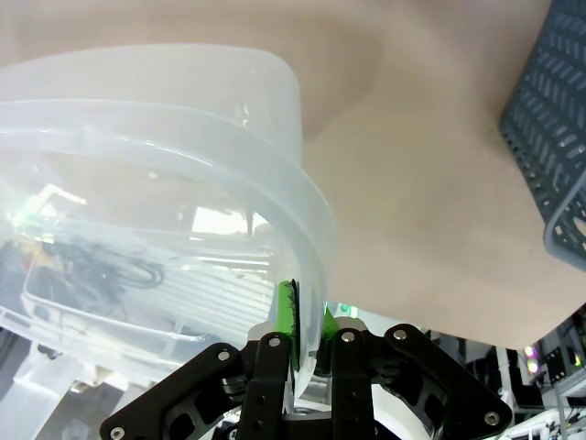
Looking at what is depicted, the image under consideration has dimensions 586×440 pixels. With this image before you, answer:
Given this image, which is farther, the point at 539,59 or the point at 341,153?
the point at 341,153

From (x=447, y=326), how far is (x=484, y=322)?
0.182 feet

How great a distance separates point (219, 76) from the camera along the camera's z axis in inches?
9.25

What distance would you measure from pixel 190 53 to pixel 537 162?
0.26 metres

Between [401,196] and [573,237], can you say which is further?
[401,196]

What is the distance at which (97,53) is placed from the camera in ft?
0.77

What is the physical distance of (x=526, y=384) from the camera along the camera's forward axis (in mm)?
1432

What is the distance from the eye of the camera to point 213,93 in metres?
0.24

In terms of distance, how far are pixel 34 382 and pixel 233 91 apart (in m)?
1.02

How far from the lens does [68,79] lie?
0.24 m

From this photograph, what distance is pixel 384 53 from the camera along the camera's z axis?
211 mm

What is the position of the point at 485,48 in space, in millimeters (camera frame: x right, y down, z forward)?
(140, -130, 189)

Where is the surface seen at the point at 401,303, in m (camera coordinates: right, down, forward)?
(0.134, 0.095, 0.391)

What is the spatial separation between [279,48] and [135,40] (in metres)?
0.12

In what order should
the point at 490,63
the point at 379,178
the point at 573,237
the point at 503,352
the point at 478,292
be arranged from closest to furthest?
the point at 573,237, the point at 490,63, the point at 379,178, the point at 478,292, the point at 503,352

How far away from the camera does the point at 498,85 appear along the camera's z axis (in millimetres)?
204

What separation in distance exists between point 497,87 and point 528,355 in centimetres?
196.0

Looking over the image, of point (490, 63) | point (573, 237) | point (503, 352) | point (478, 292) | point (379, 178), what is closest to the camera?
point (573, 237)

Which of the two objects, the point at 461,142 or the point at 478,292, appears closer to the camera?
the point at 461,142

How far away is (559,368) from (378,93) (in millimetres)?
1502

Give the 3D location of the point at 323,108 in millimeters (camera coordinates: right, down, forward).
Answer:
(24, -92, 248)

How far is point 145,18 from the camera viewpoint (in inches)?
8.39

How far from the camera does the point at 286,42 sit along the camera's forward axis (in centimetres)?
21.7
